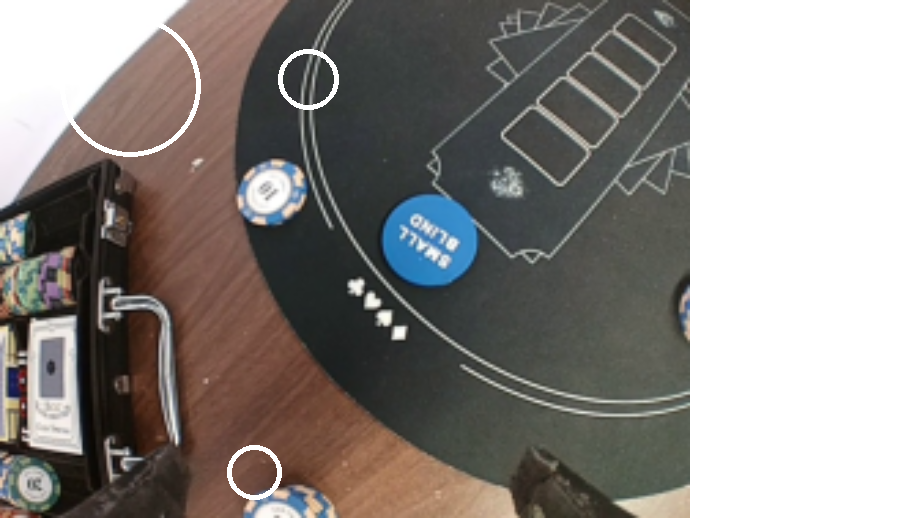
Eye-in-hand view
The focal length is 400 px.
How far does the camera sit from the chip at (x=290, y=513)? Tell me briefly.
The z-distance from the camera to the chip at (x=290, y=513) is 164 millimeters.
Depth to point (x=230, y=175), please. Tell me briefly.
In this image, the depth of point (x=230, y=175) is roughly 244 millimeters.
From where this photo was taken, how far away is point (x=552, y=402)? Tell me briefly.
From the lens, point (x=552, y=402) is about 169 millimeters away.
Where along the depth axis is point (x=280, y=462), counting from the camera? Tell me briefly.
Point (x=280, y=462) is at a depth of 192 millimeters.
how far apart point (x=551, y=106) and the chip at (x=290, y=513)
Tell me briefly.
The Euclidean distance from point (x=551, y=106) to the chip at (x=290, y=513) measures 265 millimeters.
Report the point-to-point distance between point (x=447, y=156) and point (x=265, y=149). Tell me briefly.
The vector from point (x=447, y=156) to point (x=265, y=149) has a length of 110 millimeters.
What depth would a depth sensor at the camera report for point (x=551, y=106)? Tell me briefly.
Along the camera's viewing axis, point (x=551, y=106) is 207 millimeters out.
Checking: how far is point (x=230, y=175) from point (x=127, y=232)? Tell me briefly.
Measured point to point, point (x=230, y=175) and point (x=127, y=232) are 82 millimeters apart.
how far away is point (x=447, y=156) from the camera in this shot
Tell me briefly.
The estimated depth of point (x=447, y=156) from the camera is 213 millimeters.
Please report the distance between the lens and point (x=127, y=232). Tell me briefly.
The depth of point (x=127, y=232) is 243 millimeters.
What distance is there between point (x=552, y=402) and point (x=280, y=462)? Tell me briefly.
Measured point to point, point (x=552, y=402) and point (x=280, y=462) are 143 millimeters apart.
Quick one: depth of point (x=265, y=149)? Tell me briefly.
In this image, the depth of point (x=265, y=149) is roughly 241 millimeters.
